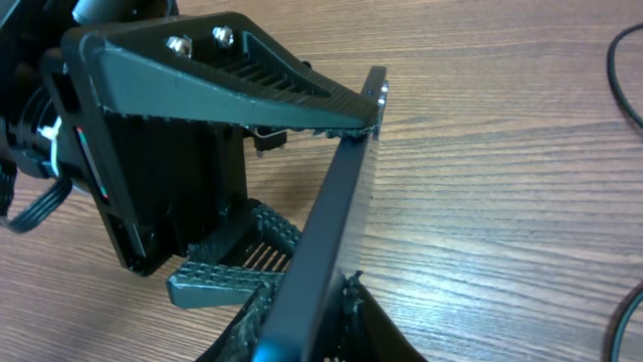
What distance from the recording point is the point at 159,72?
8.8 centimetres

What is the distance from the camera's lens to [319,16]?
431 mm

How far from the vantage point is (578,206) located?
251 mm

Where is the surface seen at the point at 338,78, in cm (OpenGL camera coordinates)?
(2.2, 11.4, -37.0)

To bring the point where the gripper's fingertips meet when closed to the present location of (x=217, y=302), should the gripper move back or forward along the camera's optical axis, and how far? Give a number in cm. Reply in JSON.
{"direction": "forward", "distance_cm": 4.8}

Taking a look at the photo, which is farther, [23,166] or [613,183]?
[613,183]

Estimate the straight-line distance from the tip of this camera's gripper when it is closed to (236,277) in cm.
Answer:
6.4

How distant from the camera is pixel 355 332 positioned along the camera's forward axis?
0.249 ft

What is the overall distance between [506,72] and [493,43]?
44 millimetres

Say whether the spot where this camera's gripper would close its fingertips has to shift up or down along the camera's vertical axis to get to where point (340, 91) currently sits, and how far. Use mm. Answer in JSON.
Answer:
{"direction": "up", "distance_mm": 64}

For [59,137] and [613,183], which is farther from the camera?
[613,183]

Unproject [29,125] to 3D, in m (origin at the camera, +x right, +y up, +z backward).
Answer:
(-0.122, 0.023, -0.137)

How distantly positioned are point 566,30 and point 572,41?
1.7 centimetres

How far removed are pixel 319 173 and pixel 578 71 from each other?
0.265m

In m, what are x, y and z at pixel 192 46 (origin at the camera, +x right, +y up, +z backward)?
(-0.042, 0.044, -0.107)

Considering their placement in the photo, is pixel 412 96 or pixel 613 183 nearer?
pixel 613 183

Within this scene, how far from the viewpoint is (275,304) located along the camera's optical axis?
6.4 centimetres

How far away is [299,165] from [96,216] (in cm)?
22.7

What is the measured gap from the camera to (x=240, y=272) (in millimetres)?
149

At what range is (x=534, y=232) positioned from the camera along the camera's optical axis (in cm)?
24.9

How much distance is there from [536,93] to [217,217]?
0.310 meters

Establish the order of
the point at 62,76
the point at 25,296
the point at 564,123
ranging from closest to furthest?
the point at 62,76 → the point at 564,123 → the point at 25,296

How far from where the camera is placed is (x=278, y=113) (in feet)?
0.306

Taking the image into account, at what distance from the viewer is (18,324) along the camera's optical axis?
0.306m

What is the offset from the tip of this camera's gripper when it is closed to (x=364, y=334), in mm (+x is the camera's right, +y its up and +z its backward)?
(10, 3, 28)

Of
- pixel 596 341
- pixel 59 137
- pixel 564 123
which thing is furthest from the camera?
pixel 564 123

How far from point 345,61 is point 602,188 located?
272 millimetres
